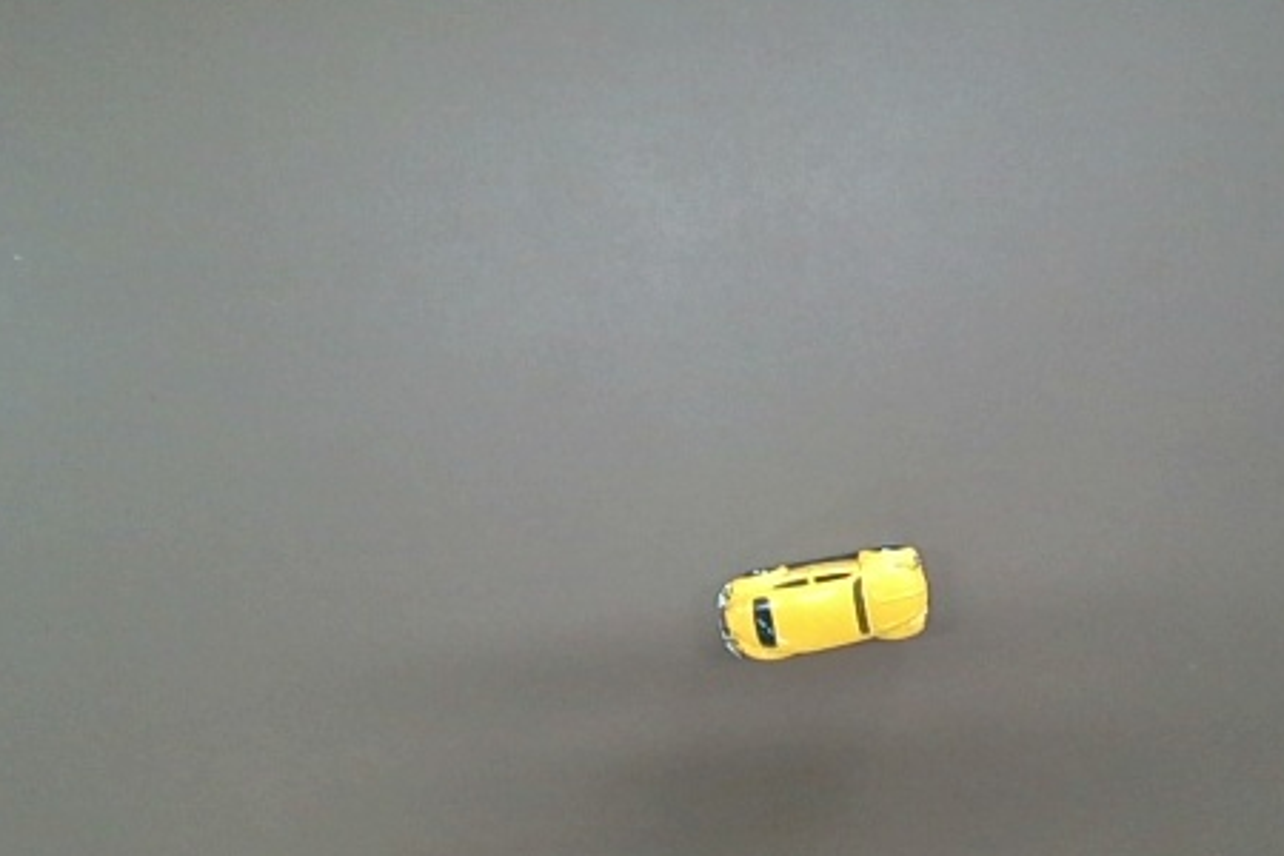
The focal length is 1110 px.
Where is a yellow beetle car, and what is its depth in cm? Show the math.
Position in the image: (817, 603)
Opposite edges: (719, 621), (925, 587)
Apparent size = sqrt((925 - 719)^2 + (621 - 587)^2) = 209 px
True size ≈ 10.8 cm
Depth = focal length * true size / apparent size = 1110 * 10.8 / 209 = 57.4 cm
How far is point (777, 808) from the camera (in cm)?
60.5
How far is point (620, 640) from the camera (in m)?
0.595
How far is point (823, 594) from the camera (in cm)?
56.4
